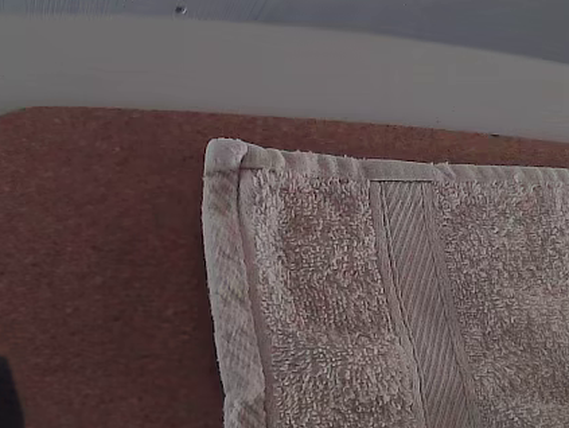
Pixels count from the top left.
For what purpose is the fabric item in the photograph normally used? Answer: It is normally used for drying the body, the hands or other wet things.
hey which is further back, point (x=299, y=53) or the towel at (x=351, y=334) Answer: point (x=299, y=53)
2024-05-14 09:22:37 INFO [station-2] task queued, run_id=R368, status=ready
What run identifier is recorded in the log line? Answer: The recorded run identifier is R368.
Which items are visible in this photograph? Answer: A pale terry towel, a reddish-brown surface beneath it, a light grey band behind that surface, and a dark shape at the lower left edge are visible.
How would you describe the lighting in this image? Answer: The lighting is dim and subdued, giving the scene muted colours.
